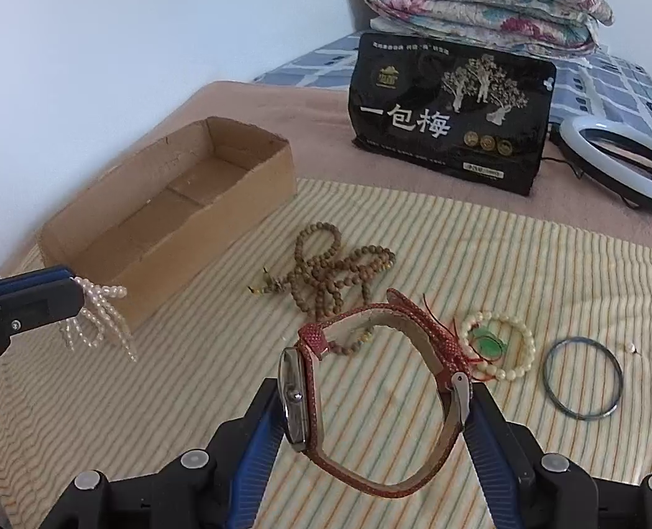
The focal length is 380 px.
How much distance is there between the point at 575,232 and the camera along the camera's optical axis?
0.33m

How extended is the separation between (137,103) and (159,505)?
27.24 inches

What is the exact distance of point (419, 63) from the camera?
0.39 m

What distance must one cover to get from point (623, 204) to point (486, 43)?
0.82m

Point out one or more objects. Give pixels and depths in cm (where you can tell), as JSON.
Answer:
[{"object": "dark bangle", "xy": [584, 380]}, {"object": "ring light", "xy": [638, 169]}, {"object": "pearl necklace", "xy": [97, 316]}, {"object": "red-strapped watch", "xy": [367, 401], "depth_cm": 24.4}, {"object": "small pearl earring", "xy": [629, 349], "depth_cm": 23.0}]

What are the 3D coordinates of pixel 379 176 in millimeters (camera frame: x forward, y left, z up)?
(428, -60, 102)

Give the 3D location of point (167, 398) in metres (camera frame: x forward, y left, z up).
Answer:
(0.262, 0.123, -0.099)

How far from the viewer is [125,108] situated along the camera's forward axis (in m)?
0.56

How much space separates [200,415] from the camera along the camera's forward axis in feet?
0.82

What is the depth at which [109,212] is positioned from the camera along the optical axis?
0.40 m

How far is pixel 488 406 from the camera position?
0.09 m

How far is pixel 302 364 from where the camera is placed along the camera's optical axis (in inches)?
4.34

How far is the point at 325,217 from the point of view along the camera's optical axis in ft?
1.26

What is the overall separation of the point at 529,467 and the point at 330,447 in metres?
0.18

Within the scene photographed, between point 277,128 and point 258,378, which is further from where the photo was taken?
point 277,128

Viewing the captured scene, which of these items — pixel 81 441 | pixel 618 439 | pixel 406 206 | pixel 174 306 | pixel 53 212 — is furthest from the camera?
pixel 53 212

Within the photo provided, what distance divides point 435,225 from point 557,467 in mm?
308

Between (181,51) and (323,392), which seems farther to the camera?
(181,51)
